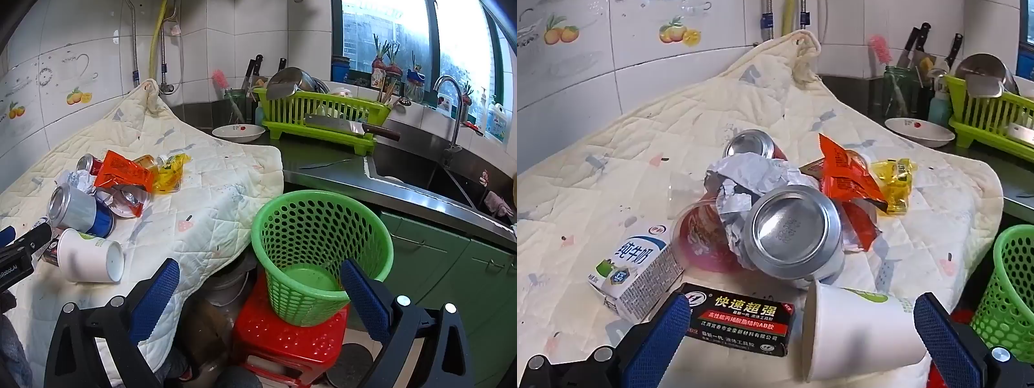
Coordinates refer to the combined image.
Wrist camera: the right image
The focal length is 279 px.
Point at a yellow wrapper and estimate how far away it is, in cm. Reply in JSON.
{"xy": [897, 181], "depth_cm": 34.4}
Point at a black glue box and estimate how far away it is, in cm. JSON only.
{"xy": [739, 324], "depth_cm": 20.5}
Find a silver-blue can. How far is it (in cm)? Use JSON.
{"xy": [793, 232], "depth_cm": 17.5}
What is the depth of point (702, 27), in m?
0.45
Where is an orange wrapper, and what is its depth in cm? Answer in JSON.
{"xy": [847, 176], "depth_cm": 27.0}
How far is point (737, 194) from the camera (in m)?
0.21
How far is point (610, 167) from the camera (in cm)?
37.7
